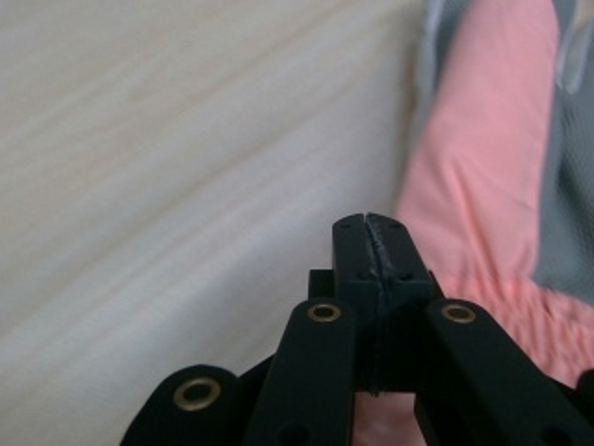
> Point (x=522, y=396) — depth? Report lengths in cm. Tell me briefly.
The depth of point (x=522, y=396) is 5 cm.
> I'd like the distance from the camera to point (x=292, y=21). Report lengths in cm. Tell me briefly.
The estimated depth of point (x=292, y=21) from the camera is 19 cm.
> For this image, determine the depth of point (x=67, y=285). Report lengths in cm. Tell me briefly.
From the lens, point (x=67, y=285) is about 14 cm away.
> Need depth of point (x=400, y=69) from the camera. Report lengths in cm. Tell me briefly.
In camera coordinates, point (x=400, y=69) has a depth of 18 cm.
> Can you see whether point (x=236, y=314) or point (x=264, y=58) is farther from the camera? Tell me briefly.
Out of point (x=236, y=314) and point (x=264, y=58), the one further from the camera is point (x=264, y=58).
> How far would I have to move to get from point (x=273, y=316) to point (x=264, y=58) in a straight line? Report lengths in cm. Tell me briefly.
Point (x=273, y=316) and point (x=264, y=58) are 11 cm apart.
